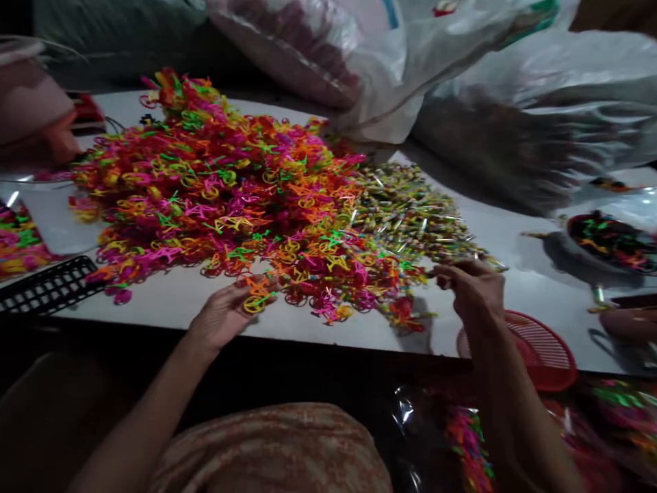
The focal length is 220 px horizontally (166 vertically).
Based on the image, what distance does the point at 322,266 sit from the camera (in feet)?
1.213

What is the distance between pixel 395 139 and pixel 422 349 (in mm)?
682

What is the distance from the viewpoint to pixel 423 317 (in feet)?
1.366

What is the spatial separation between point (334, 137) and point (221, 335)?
80.4 centimetres

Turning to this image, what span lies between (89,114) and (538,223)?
1.300 metres

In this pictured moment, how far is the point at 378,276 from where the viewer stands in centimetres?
43.0

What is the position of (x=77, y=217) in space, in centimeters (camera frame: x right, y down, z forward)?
(-53.3, -8.2, 38.0)

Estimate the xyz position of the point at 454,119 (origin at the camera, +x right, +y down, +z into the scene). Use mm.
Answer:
(326, -447, 649)

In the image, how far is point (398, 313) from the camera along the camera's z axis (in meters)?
0.408

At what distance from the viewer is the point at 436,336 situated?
414mm

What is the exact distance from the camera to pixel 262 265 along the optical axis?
0.416 metres

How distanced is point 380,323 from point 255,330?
0.216 meters

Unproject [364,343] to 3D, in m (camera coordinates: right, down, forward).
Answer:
(0.055, 0.210, 0.369)

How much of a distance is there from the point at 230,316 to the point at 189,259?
191 mm

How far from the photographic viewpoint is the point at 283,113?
2.561 feet

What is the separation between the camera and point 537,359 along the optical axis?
16.94 inches

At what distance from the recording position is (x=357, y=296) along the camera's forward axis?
40.2 centimetres

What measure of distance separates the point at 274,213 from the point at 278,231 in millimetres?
48
